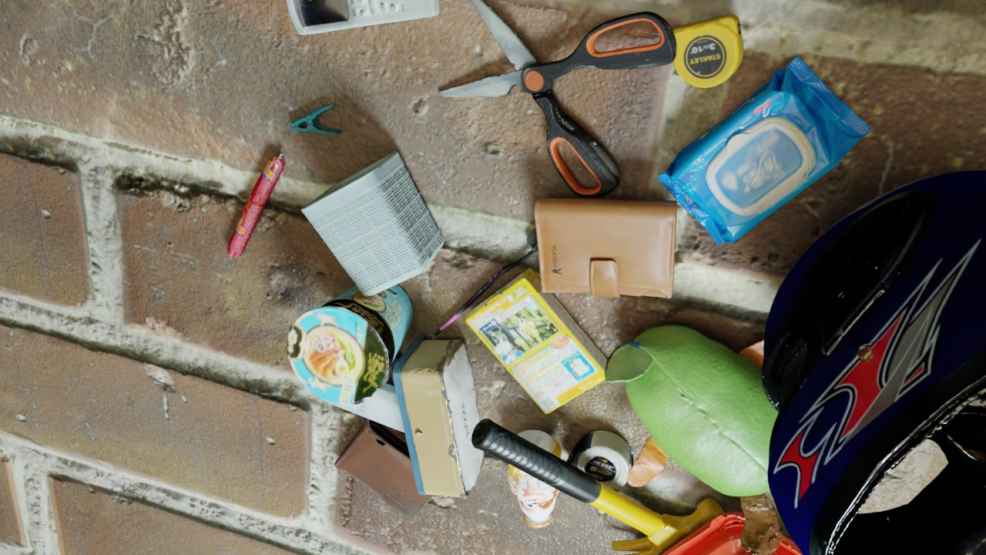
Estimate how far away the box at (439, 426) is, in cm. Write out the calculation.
Edge pixels: (425, 337), (454, 497)
Physical span across the line of sight ≈ 18.0 cm
Span in pixels = √((454 - 425)² + (497 - 337)²) = 163 px
Focal length ≈ 710 px
Distance = focal length × physical span / span in pixels = 710 × 18.0 / 163 = 78.4 cm
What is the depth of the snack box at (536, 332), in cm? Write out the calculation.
Edge pixels: (496, 292), (581, 393)
Physical span across the line of sight ≈ 14.0 cm
Span in pixels = √((581 - 496)² + (393 - 292)²) = 132 px
Distance = focal length × physical span / span in pixels = 710 × 14.0 / 132 = 75.3 cm
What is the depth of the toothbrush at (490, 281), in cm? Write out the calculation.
Edge pixels: (536, 234), (437, 335)
Physical span across the line of sight ≈ 15.1 cm
Span in pixels = √((536 - 437)² + (335 - 234)²) = 141 px
Distance = focal length × physical span / span in pixels = 710 × 15.1 / 141 = 76.0 cm
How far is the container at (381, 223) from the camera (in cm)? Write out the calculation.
Edge pixels: (347, 177), (405, 281)
Physical span across the line of sight ≈ 12.0 cm
Span in pixels = √((405 - 347)² + (281 - 177)²) = 119 px
Distance = focal length × physical span / span in pixels = 710 × 12.0 / 119 = 71.6 cm
